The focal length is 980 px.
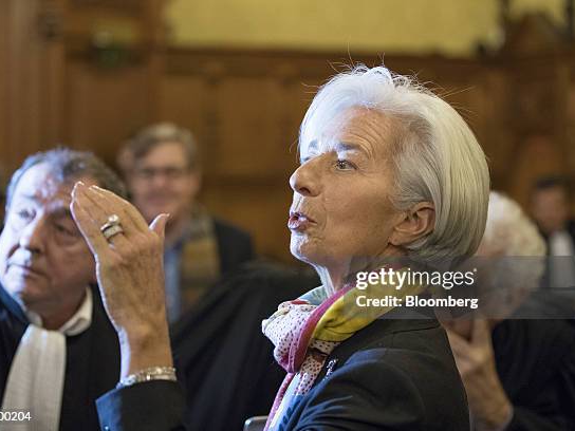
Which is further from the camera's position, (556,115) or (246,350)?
(556,115)

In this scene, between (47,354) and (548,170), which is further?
(548,170)

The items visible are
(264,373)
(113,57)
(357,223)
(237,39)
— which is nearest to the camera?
(357,223)

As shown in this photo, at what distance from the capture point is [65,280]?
2265 millimetres

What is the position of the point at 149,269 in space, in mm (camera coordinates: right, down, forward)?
(-229, 91, 1632)

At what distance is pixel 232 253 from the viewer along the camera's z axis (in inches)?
180

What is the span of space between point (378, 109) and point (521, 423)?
104 cm

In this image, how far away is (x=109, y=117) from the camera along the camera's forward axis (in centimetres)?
768

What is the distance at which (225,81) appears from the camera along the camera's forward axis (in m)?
8.48

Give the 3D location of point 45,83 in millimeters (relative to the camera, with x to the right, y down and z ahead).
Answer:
(-1793, -977, 7285)

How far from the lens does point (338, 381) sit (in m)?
1.52

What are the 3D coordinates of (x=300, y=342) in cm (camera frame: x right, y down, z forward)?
(2, 21, 161)

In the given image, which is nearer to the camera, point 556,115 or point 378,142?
point 378,142

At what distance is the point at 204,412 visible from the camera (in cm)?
264

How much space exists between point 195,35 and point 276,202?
1849mm

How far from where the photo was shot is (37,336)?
88.4 inches

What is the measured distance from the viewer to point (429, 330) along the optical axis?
1.66 metres

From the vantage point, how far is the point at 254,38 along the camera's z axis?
9.37 m

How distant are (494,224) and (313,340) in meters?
1.20

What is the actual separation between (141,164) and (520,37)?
18.1 feet

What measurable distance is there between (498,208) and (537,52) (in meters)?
6.46

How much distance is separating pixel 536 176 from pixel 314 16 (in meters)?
2.61

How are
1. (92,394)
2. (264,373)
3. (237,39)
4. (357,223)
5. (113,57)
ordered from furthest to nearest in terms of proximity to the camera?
(237,39), (113,57), (264,373), (92,394), (357,223)
